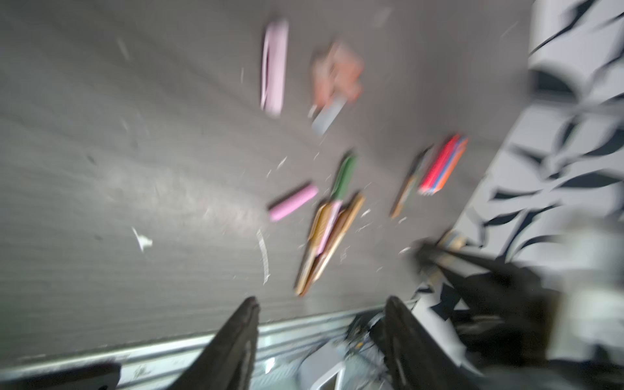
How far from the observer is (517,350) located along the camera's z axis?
0.524ft

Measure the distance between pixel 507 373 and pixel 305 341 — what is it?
1.038ft

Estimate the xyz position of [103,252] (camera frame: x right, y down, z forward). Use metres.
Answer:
(-0.162, 0.047, 0.163)

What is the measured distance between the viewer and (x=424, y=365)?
0.061 meters

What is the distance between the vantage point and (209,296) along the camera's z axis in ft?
0.772

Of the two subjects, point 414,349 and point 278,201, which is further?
point 278,201

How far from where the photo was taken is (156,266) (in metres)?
0.190

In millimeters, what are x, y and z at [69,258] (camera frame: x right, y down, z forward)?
(-175, 47, 152)

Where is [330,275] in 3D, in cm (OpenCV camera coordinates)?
(1.8, 14.0, 36.6)

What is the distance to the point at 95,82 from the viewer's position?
0.419 feet

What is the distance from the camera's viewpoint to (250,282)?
0.263 meters

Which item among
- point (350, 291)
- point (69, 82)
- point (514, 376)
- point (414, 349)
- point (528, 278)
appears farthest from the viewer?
point (350, 291)

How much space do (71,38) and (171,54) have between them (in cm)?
4.5

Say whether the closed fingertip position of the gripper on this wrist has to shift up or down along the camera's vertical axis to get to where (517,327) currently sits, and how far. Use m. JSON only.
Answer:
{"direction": "down", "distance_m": 0.045}

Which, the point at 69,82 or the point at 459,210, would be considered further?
the point at 459,210

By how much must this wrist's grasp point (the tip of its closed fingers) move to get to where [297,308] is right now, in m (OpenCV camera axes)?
(-0.034, 0.132, 0.253)

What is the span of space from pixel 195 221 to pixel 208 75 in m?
0.115

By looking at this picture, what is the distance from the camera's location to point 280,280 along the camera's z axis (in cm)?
29.6

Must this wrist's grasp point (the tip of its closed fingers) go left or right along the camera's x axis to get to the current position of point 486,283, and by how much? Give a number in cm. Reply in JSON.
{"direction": "right", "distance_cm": 13.8}

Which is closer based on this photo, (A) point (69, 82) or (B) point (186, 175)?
(A) point (69, 82)

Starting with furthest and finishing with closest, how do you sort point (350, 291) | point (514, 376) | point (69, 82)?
point (350, 291) > point (514, 376) > point (69, 82)

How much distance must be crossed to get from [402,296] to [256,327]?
2.205 ft

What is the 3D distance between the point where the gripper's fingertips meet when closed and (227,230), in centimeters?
15.4

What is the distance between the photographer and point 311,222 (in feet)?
0.948

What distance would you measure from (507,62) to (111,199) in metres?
0.693

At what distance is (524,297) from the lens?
0.169 m

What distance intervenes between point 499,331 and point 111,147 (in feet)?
0.998
